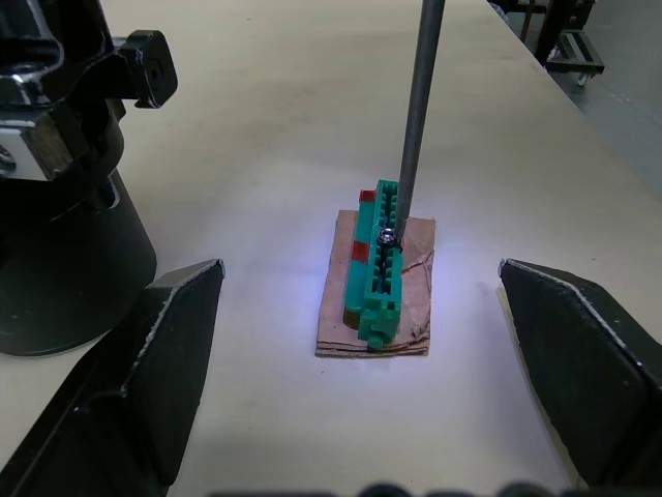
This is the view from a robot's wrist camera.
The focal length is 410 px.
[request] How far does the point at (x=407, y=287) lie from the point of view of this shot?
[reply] 4.1 inches
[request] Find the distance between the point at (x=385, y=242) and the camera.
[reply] 3.9 inches
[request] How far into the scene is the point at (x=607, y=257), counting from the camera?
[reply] 4.4 inches
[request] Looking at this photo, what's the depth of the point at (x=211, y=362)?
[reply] 3.7 inches
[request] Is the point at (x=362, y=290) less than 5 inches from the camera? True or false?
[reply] true
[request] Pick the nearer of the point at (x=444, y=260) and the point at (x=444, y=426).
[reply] the point at (x=444, y=426)
